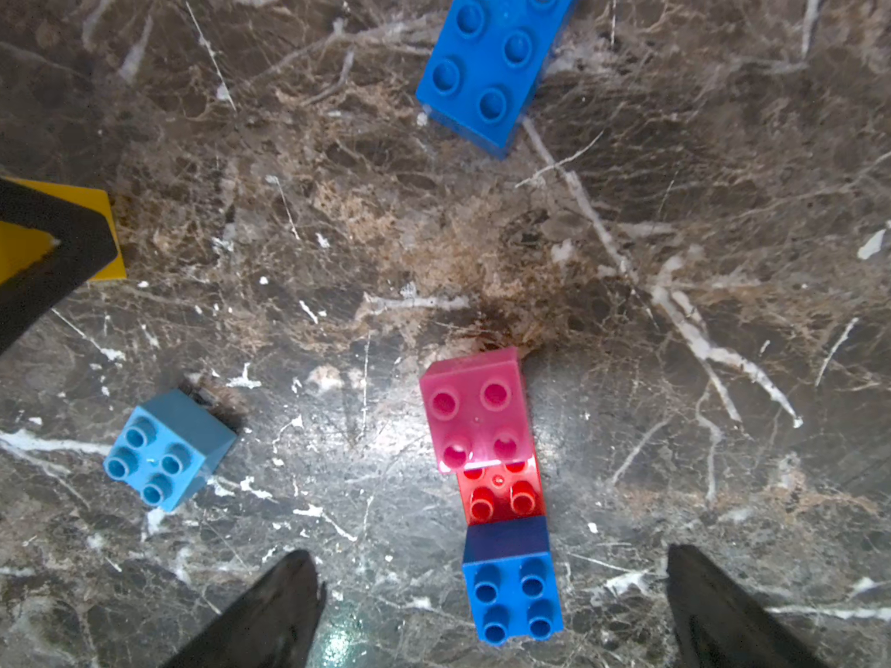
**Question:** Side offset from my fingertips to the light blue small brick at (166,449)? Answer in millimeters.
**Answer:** The lateral shift required before the jaws line up with the light blue small brick at (166,449) is 129 millimeters left.

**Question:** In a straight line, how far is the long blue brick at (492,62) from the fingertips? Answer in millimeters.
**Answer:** Measured at the fingertips, my distance to the long blue brick at (492,62) is 135 millimeters.

